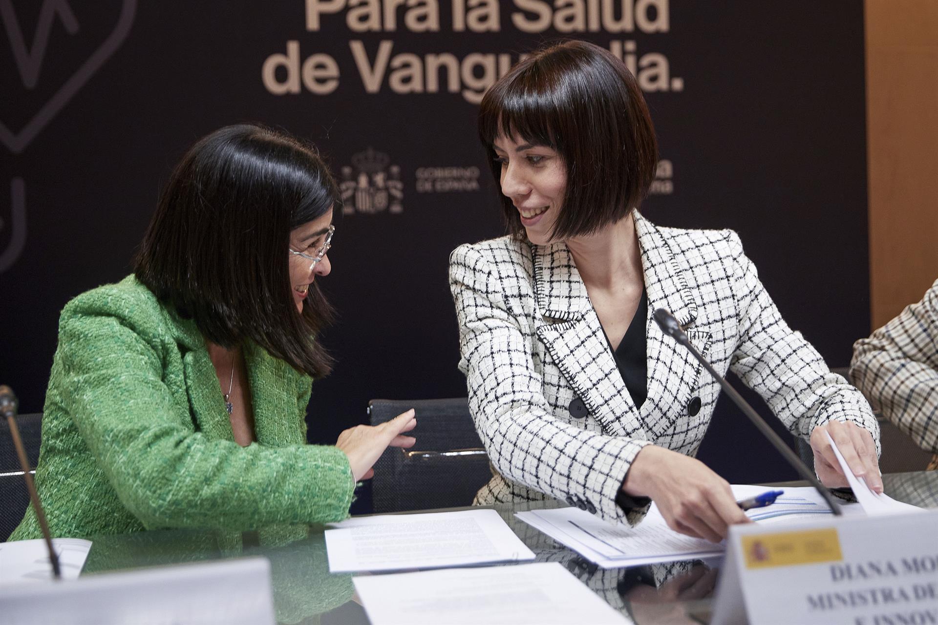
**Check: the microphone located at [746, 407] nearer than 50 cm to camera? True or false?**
false

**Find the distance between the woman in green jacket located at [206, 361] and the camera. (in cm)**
158.3 cm

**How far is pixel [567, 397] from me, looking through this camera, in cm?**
164.6 cm

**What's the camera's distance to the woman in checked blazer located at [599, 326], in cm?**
166.5 cm

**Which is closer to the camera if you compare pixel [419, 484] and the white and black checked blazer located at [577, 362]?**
the white and black checked blazer located at [577, 362]

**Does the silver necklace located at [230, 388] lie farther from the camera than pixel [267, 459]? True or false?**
true

